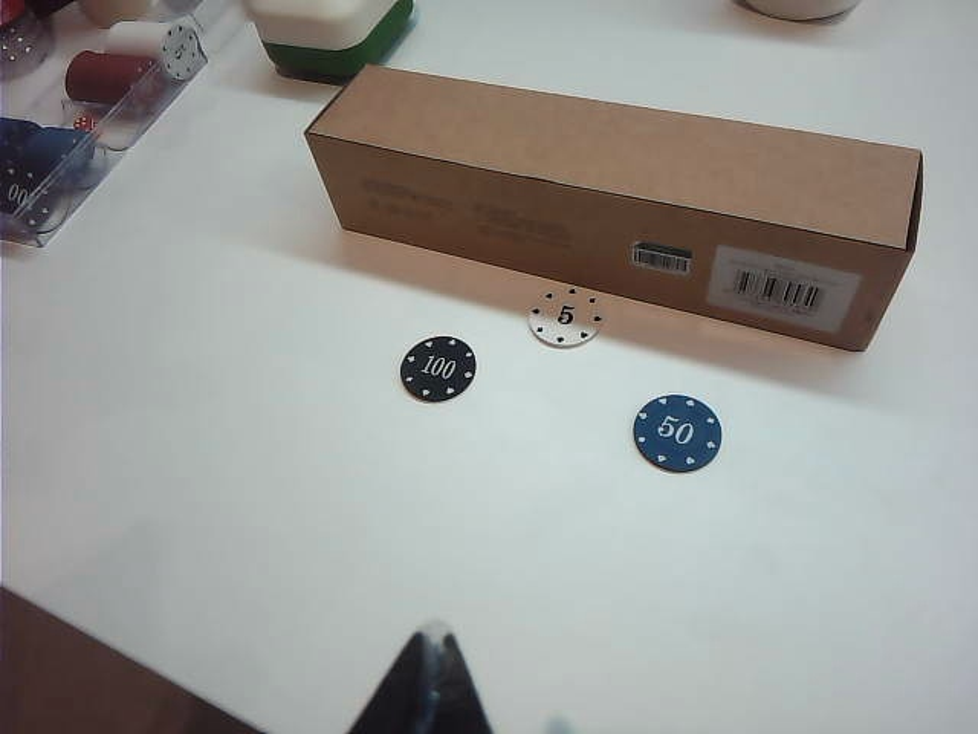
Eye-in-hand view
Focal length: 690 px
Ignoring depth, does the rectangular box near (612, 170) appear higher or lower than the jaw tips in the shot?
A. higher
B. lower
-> A
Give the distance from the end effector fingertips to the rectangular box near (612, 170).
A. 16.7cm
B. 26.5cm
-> B
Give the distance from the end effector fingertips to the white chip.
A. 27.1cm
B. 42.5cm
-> A
